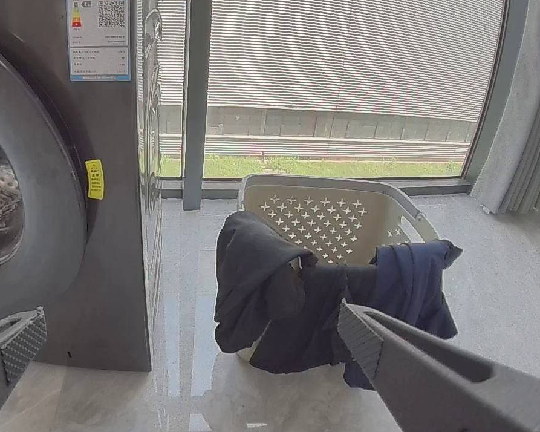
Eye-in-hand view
1. I want to know how far the beige laundry basket at x=332, y=216 is from the surface at x=234, y=201. Give it in inches.
21.6 inches
2. farther from camera: the navy blue garment at x=409, y=286 than the beige laundry basket at x=332, y=216?
nope
3. Who is nearer to the camera, the surface at x=49, y=379 or the surface at x=234, y=201?
the surface at x=49, y=379
